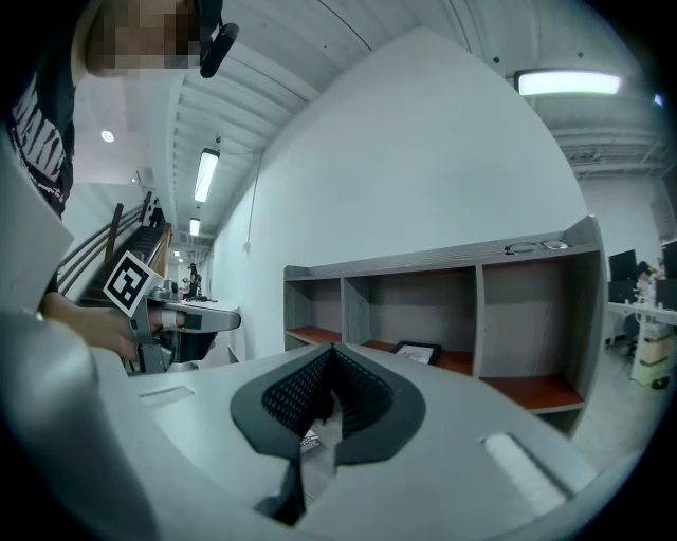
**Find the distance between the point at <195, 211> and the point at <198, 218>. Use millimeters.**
243 mm

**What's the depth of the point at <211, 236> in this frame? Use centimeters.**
333.1 cm

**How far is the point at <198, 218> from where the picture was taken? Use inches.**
102.0 in

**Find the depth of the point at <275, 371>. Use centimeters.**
6.5 cm

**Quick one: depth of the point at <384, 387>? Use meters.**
0.061 m

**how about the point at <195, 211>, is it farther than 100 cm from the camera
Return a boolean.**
True

